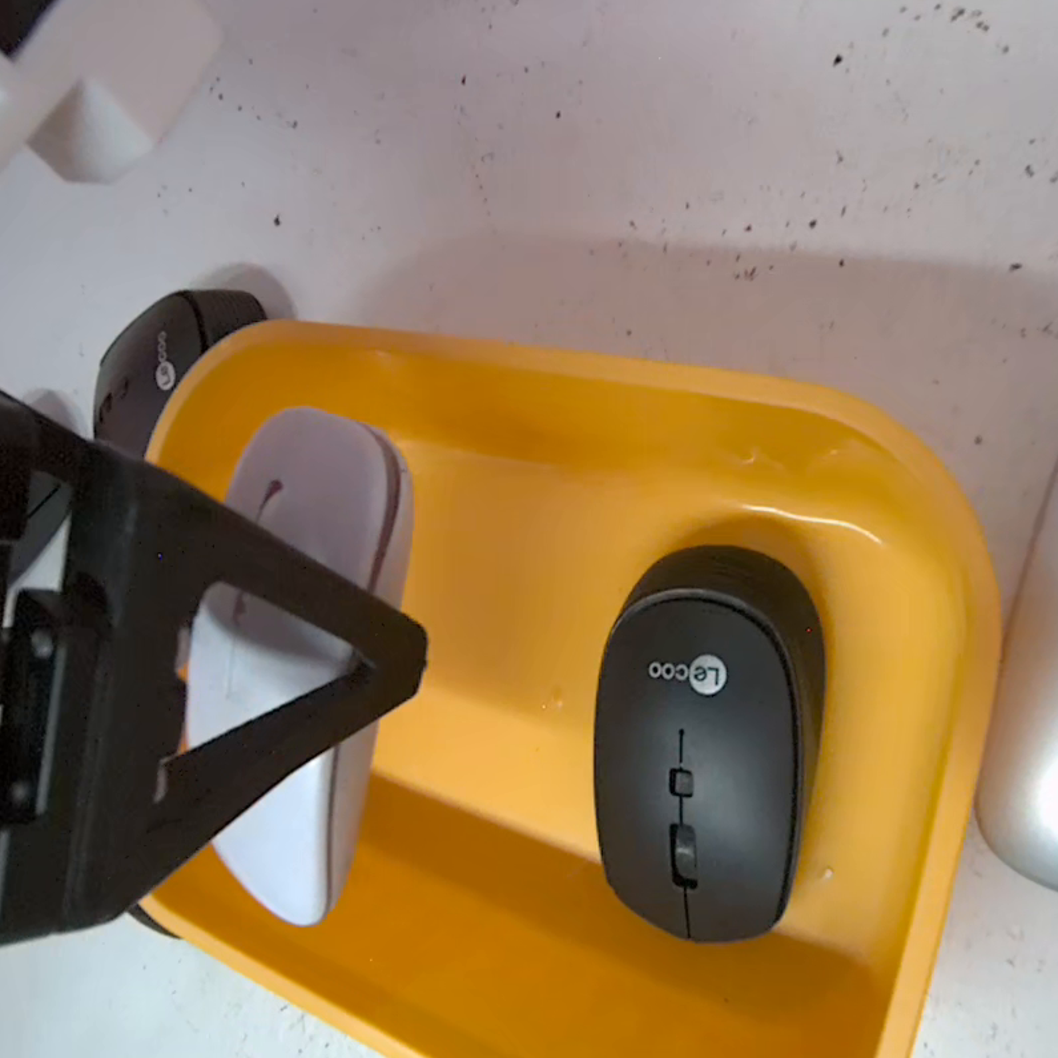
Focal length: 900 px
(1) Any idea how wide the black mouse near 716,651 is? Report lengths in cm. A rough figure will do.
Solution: About 6 cm.
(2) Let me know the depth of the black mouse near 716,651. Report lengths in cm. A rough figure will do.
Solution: About 23 cm.
